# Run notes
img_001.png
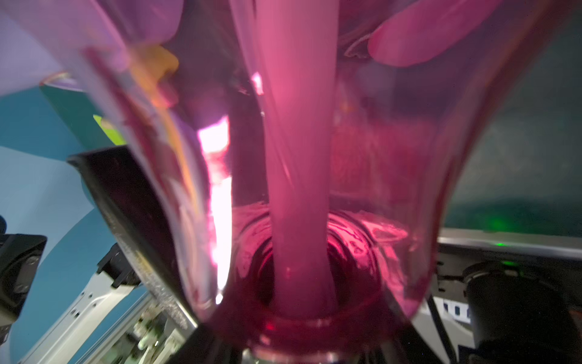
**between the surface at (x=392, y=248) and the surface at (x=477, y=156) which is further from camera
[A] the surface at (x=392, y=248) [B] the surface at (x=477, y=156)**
[A]

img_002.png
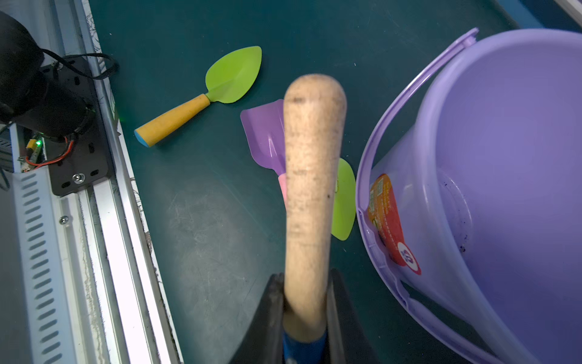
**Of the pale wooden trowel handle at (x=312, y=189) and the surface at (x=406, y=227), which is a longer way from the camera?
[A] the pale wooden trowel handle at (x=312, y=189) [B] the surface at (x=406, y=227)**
[B]

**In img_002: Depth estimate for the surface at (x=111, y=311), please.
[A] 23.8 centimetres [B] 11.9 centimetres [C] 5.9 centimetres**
[A]

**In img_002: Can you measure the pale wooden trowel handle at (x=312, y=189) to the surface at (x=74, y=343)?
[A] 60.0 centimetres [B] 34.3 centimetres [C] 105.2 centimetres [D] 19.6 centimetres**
[B]

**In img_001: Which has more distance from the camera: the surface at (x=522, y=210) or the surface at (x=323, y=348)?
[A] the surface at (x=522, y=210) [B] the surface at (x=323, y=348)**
[A]

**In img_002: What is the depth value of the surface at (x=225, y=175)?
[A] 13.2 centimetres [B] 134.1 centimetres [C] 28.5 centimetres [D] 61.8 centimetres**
[C]

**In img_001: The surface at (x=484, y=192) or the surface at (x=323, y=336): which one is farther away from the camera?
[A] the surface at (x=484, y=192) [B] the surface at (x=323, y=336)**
[A]

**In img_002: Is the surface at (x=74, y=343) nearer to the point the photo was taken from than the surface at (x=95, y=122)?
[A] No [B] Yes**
[B]

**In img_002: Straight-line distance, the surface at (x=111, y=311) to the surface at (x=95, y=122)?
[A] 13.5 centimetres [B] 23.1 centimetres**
[B]

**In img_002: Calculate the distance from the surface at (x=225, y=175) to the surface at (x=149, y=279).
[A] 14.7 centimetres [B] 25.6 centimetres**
[A]

